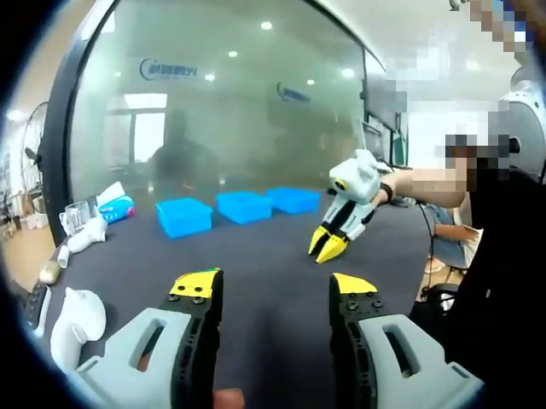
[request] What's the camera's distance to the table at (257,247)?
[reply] Maybe 34.5 cm.
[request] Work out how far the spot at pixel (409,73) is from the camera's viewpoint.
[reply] Somewhere near 130.8 cm.
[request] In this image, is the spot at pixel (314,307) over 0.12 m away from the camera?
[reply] yes
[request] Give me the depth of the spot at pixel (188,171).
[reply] Roughly 61.3 cm from the viewpoint.
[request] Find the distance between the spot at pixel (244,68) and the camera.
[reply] Roughly 64.0 cm.
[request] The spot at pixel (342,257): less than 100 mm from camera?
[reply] no
